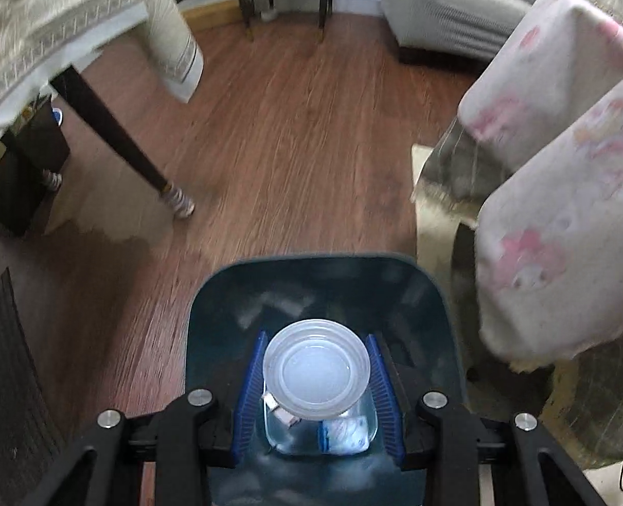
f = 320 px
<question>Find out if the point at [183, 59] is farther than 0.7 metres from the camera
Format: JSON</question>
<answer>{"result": false}</answer>
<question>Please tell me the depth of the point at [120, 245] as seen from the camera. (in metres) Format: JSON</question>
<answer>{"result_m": 0.626}</answer>
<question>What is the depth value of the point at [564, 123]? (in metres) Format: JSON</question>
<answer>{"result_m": 0.179}</answer>
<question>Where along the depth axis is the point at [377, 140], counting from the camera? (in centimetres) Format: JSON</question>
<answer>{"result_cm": 75.9}</answer>
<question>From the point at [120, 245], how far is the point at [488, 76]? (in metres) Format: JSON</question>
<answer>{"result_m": 0.736}</answer>
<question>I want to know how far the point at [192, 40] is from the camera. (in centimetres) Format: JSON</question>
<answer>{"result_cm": 34.5}</answer>
